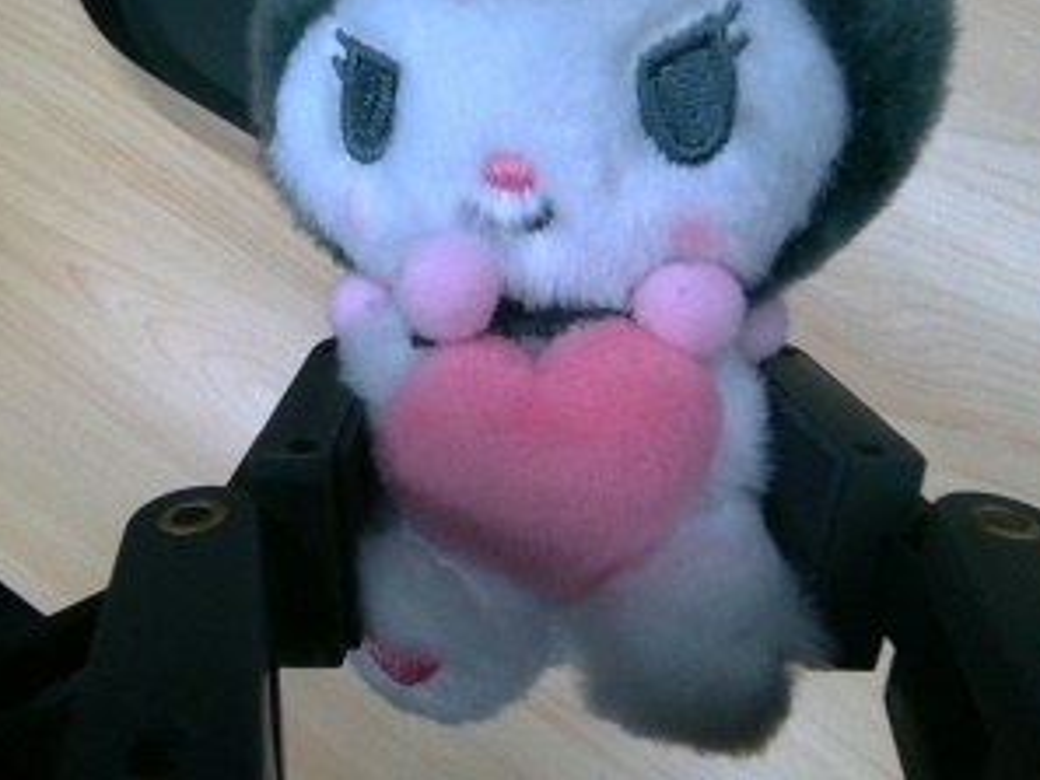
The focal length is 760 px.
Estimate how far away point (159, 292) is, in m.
0.324
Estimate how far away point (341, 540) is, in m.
0.078
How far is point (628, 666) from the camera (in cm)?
7.6
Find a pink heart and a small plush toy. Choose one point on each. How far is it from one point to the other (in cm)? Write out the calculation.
Pink heart: at (544, 452), depth ≈ 7.4 cm
Small plush toy: at (590, 127), depth ≈ 7.0 cm
Offset across the image ≈ 3.1 cm
Depth offset = 7.4 − 7.0 = 0.4 cm
Straight-line distance = √(offset across the image² + depth offset²) = √(3.1² + 0.4²) = 3.1 cm
